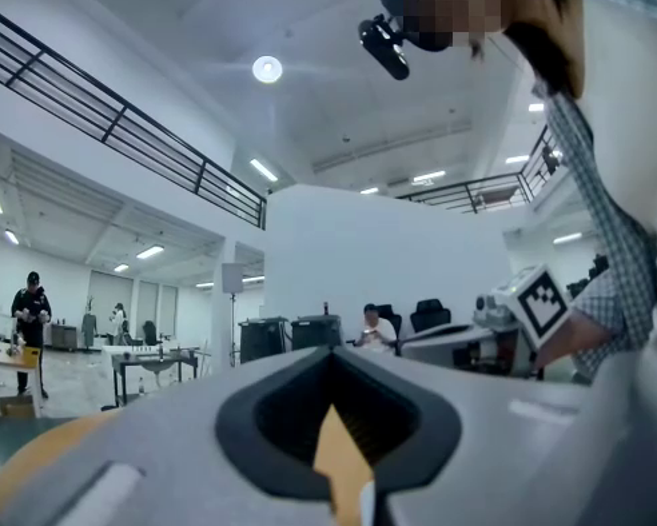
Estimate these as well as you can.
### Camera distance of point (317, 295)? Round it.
2.8 meters

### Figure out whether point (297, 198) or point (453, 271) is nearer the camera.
point (453, 271)

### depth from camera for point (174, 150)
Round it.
2.0 meters

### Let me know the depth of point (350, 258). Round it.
2.7 meters

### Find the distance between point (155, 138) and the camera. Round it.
1.7 meters

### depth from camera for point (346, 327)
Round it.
2.5 meters

